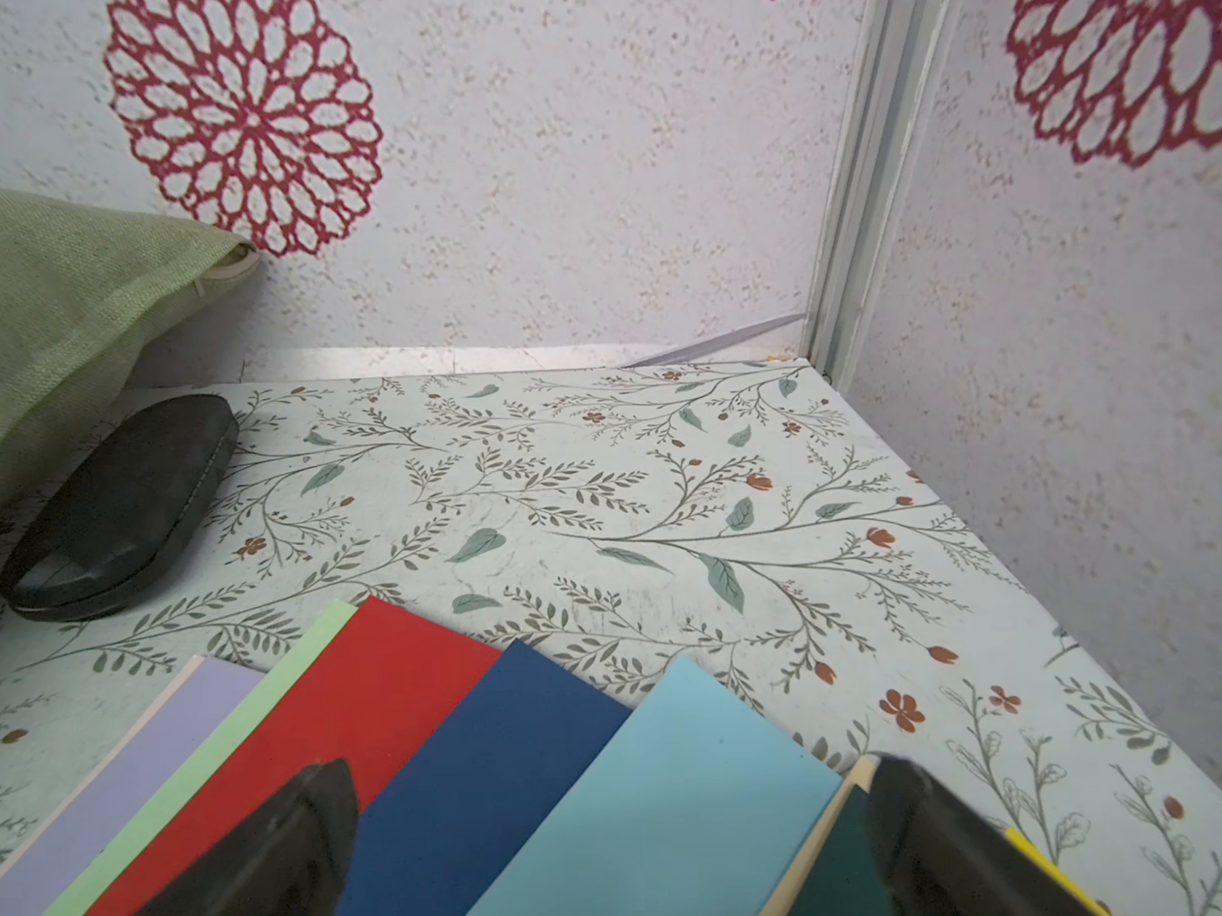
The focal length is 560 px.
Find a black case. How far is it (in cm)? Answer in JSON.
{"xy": [120, 510], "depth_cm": 25.8}
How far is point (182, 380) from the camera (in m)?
0.47
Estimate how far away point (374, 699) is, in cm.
22.4
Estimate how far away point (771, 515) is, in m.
0.33
